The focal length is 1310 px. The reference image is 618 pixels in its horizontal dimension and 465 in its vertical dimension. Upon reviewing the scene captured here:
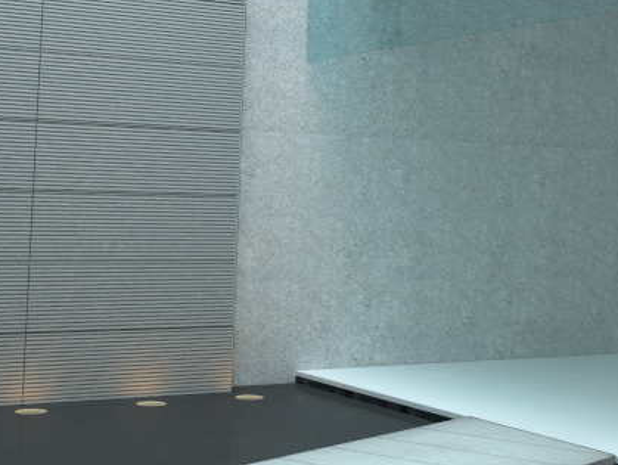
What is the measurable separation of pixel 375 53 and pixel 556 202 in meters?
1.46

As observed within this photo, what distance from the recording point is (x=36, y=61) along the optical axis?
5906 millimetres

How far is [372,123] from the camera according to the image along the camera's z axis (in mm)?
6933

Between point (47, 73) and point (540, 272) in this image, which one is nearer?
point (47, 73)

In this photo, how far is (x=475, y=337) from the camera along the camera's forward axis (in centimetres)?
729

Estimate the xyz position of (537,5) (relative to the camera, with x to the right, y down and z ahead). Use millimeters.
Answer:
(893, -885, 5013)

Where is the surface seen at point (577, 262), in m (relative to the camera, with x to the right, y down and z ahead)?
(1.57, 0.18, 7.60)

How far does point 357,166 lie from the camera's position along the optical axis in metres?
6.90

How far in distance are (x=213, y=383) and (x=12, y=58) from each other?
1779 millimetres

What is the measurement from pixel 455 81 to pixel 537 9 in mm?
2159

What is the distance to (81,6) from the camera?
19.6 ft

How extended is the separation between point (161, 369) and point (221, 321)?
0.36 metres

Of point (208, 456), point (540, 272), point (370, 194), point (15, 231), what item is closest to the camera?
point (208, 456)

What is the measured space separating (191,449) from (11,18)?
2.13 meters

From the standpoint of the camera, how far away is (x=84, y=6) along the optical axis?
5.98 metres

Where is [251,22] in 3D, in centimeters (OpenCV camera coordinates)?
(-29, -106, 659)

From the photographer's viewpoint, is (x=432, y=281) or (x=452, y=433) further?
(x=432, y=281)

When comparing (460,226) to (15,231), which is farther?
(460,226)

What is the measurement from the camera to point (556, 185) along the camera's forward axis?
24.7ft

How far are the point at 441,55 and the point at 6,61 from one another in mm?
2435

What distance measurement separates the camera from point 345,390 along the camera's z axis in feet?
20.7

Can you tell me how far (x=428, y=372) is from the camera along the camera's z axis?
22.2ft

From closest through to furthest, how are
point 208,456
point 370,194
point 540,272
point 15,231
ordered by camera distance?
point 208,456, point 15,231, point 370,194, point 540,272
